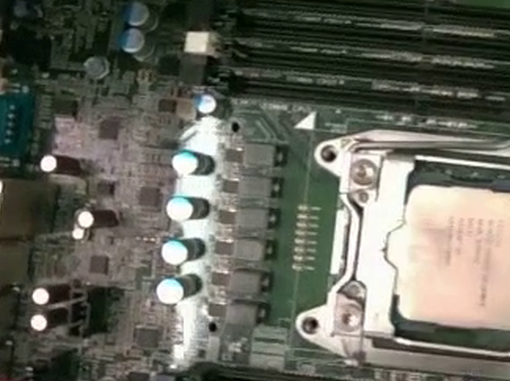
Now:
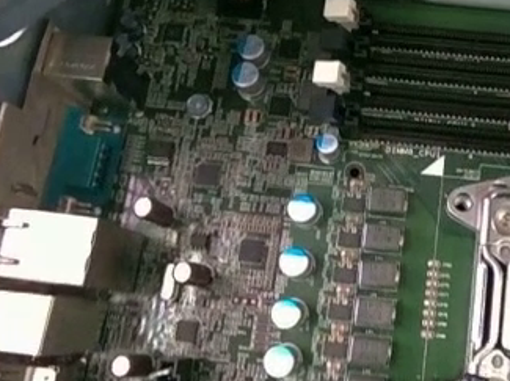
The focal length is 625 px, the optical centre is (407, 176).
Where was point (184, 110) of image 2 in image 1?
[84, 71]
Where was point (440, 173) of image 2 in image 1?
[311, 127]
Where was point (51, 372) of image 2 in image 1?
out of view
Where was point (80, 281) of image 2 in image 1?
out of view
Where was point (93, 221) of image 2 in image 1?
out of view
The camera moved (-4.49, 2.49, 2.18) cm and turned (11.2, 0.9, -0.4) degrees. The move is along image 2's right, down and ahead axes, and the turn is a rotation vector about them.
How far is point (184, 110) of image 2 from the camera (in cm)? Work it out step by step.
Match in image 1: (84, 71)
Lens distortion: small
Without the rotation = (84, 71) rotated by (-11.2, -0.9, 0.4) degrees = (76, 192)
Shift in x = 76 - 184 = -108 px
Pixels from centre = 76 - 407 = -331 px
Depth = (focal length × move right - pixels from centre × move ahead) / shift = (625 × (-4.49) - (-331) × 2.18) / (-108) = (-2806.25 - (-721.58)) / (-108) = -2084.67 / (-108) = 19.3 cm
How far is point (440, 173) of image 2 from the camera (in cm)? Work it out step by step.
Match in image 1: (311, 127)
Lens distortion: small
Without the rotation = (311, 127) rotated by (-11.2, -0.9, 0.4) degrees = (300, 249)
Shift in x = 300 - 440 = -140 px
Pixels from centre = 300 - 407 = -107 px
Depth = (focal length × move right - pixels from centre × move ahead) / shift = (625 × (-4.49) - (-107) × 2.18) / (-140) = (-2806.25 - (-233.26)) / (-140) = -2572.99 / (-140) = 18.4 cm
